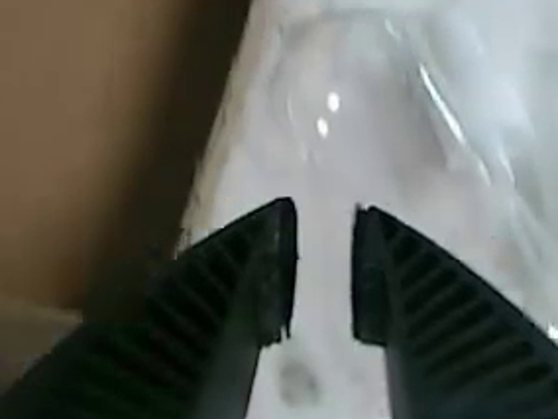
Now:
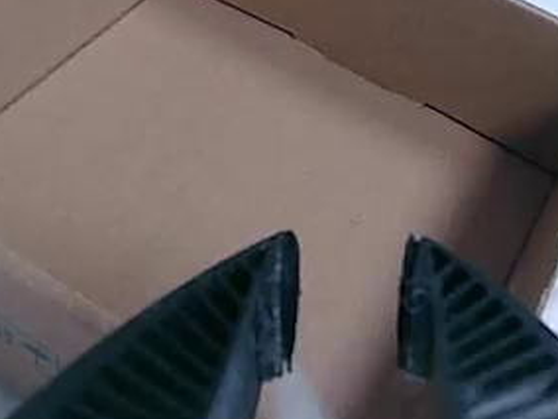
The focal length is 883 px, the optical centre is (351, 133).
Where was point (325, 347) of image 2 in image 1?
[45, 175]
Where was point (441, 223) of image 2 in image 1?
[157, 21]
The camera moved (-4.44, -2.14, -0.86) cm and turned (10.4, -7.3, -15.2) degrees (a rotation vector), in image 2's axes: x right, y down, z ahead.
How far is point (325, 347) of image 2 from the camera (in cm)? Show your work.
Same point in image 1: (45, 175)
Lens distortion: small
With the camera's turn undone = (45, 175) rotated by (-10.4, 7.3, 15.2) degrees = (140, 266)
Disparity in x = 140 - 325 = -185 px
Pixels from centre = 140 - 351 = -211 px
Depth = (focal length · move right - pixels from centre · move ahead) / disparity = (883 · (-4.44) - (-211) · (-0.86)) / (-185) = (-3920.52 - 181.46) / (-185) = -4101.98 / (-185) = 22.2 cm
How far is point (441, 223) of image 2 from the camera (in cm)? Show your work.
Same point in image 1: (157, 21)
Lens distortion: small
With the camera's turn undone = (157, 21) rotated by (-10.4, 7.3, 15.2) degrees = (287, 150)
Disparity in x = 287 - 441 = -154 px
Pixels from centre = 287 - 351 = -64 px
Depth = (focal length · move right - pixels from centre · move ahead) / disparity = (883 · (-4.44) - (-64) · (-0.86)) / (-154) = (-3920.52 - 55.04) / (-154) = -3975.56 / (-154) = 25.8 cm
